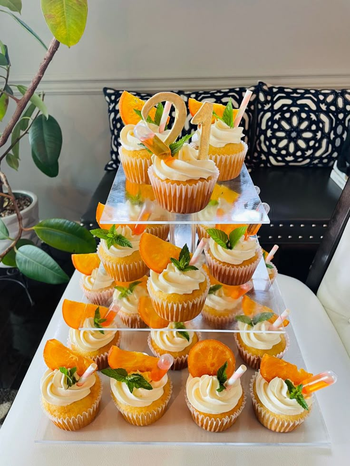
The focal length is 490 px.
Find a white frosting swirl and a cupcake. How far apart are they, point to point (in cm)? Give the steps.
White frosting swirl: at (184, 166), depth ≈ 49.7 cm
Cupcake: at (213, 386), depth ≈ 53.4 cm
Offset across the image ≈ 23.9 cm
Depth offset = 53.4 - 49.7 = 3.7 cm
Distance = sqrt(offset across the image^2 + depth offset^2) = sqrt(23.9^2 + 3.7^2) = 24.2 cm
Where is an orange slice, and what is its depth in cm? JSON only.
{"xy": [281, 370], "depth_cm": 54.4}
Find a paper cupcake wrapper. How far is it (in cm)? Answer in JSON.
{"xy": [182, 193], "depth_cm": 51.5}
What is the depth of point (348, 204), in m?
0.656
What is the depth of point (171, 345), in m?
0.587
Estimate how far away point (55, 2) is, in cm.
60.1
